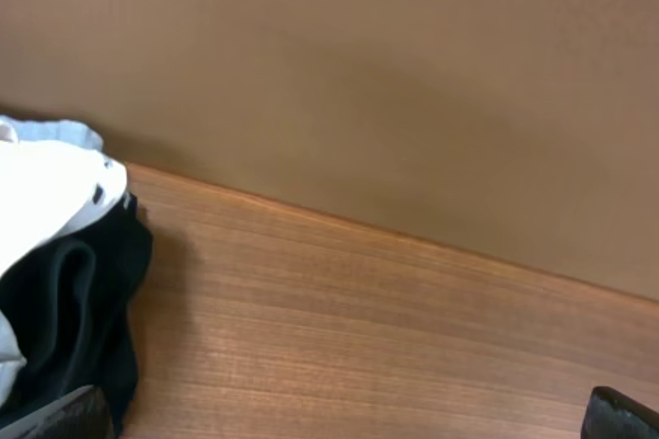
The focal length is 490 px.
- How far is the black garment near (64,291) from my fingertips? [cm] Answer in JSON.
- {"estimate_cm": 23.2}
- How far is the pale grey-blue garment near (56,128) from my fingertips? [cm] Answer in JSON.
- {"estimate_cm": 39.2}
